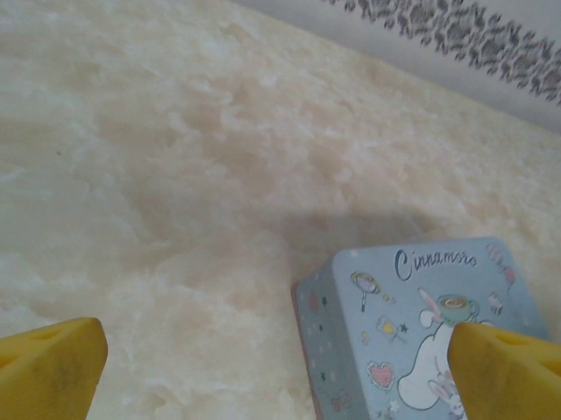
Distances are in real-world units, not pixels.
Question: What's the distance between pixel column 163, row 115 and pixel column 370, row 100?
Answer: 259mm

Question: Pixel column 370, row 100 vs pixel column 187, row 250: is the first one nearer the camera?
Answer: no

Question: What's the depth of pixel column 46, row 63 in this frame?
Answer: 301mm

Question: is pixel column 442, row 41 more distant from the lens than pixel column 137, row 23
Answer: yes

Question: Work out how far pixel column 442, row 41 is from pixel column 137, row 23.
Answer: 395mm

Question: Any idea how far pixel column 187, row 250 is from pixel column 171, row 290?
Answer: 33mm

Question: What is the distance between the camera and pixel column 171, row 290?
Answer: 254mm

